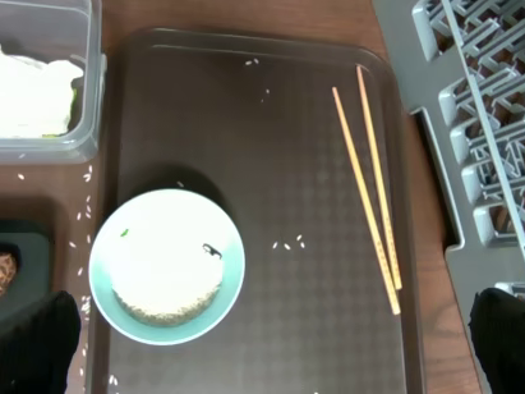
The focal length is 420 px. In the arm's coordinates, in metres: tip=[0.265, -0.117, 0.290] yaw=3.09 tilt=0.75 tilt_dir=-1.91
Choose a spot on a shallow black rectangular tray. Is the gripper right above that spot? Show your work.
Shallow black rectangular tray: pixel (31, 252)
Going straight down, the gripper lands at: (190, 281)
Gap right in the image ≈ -0.132 m
Gap up in the image ≈ 0.021 m
Image right, in the arm's axes = (cos(yaw), sin(yaw)) = (cos(3.09), sin(3.09)) = (-0.999, 0.052)
Image up, in the arm's axes = (-sin(yaw), cos(yaw)) = (-0.052, -0.999)
Move = gap right × image right + gap up × image up = -0.132 × (-0.999, 0.052) + 0.021 × (-0.052, -0.999) = (0.131, -0.028) m
Goal = tip + move = (0.265, -0.117) + (0.131, -0.028) = (0.396, -0.145) m
Distance to move = √(0.131² + (-0.028)²) = 0.134 m
Lined up (within 0.02 m)? 0.134 ≥ 0.02, so no
